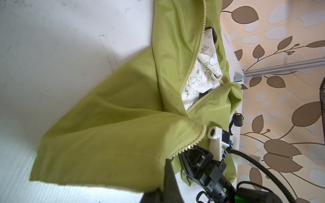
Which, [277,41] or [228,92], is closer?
[228,92]

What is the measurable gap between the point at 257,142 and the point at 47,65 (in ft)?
3.069

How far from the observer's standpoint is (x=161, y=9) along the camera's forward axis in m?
0.234

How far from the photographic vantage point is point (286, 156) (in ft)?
1.917

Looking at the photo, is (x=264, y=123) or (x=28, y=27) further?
(x=264, y=123)

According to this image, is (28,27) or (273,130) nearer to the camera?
(28,27)

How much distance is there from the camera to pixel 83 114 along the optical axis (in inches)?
6.03

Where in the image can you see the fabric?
(114, 123)

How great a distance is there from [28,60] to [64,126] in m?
0.080

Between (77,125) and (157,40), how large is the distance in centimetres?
19.7

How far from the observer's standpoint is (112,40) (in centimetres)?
19.1

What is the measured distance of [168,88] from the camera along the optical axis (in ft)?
0.761

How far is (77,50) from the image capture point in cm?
15.8

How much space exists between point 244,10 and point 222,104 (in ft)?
1.448

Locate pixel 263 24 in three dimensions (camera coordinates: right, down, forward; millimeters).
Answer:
(451, -325, 507)

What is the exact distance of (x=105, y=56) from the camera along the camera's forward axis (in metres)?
0.183

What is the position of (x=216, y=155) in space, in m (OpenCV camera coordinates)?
(0.133, 0.124, 0.277)

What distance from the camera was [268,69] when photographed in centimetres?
72.9
